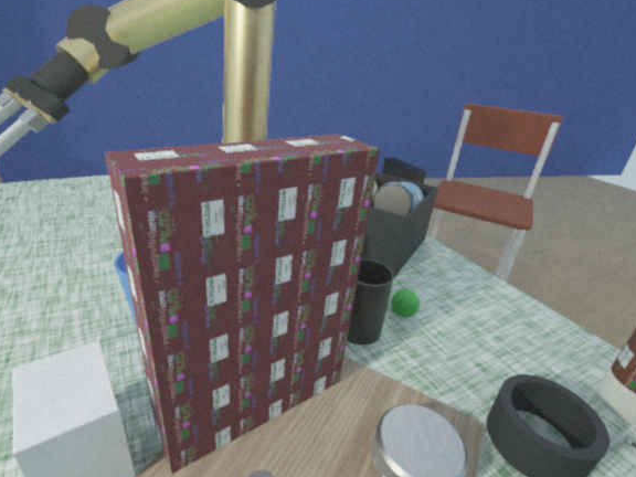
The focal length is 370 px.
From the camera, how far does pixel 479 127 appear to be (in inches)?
72.36

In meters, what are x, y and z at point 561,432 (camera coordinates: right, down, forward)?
(0.269, 0.214, 0.413)

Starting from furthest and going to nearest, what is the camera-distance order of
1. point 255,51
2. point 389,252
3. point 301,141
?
point 389,252, point 255,51, point 301,141

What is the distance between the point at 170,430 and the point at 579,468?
1.211 ft

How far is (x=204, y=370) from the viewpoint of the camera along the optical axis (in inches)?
11.71

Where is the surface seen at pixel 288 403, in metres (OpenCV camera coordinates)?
(-0.032, 0.179, 0.395)

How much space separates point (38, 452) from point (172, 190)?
0.22 meters

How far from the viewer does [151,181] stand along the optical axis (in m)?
0.21

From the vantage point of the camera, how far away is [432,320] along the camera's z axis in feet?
1.86

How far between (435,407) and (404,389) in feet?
0.13

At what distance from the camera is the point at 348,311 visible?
0.39 metres

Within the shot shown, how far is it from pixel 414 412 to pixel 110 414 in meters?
0.28

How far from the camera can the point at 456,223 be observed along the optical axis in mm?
2651

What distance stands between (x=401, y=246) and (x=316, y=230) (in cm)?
35.3

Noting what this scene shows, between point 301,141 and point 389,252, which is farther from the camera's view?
point 389,252

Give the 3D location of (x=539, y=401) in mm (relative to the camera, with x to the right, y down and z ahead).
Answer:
(250, 185, 423)

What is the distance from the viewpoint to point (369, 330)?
493mm

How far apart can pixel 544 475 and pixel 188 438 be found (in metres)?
0.34

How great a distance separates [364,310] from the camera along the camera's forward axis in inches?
18.74

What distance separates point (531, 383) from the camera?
41.4 cm

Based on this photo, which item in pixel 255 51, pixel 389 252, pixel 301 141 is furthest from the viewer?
pixel 389 252

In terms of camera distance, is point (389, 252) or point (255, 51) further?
point (389, 252)
